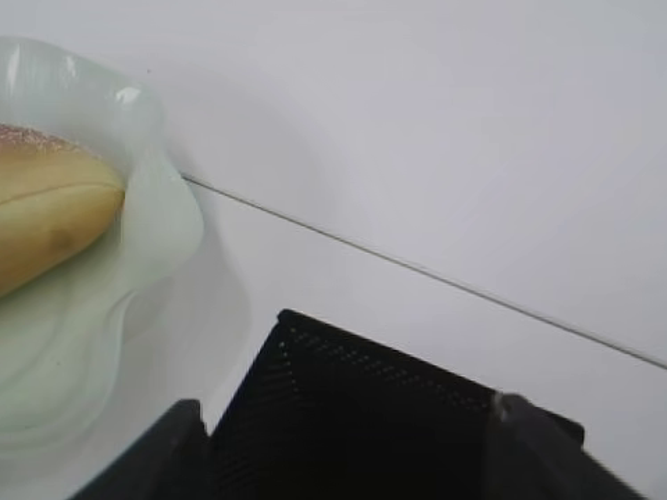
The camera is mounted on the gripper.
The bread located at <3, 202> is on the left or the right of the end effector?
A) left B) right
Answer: A
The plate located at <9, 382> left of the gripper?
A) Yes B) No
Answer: A
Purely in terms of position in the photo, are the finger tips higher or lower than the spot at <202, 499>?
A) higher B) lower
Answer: A
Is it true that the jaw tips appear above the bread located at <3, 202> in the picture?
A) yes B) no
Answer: B
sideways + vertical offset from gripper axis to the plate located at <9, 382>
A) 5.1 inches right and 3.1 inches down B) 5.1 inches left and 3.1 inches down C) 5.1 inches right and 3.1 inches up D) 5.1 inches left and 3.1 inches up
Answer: B
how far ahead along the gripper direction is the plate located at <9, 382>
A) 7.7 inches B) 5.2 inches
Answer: B
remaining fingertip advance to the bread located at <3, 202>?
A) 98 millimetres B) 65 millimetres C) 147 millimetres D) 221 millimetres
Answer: C
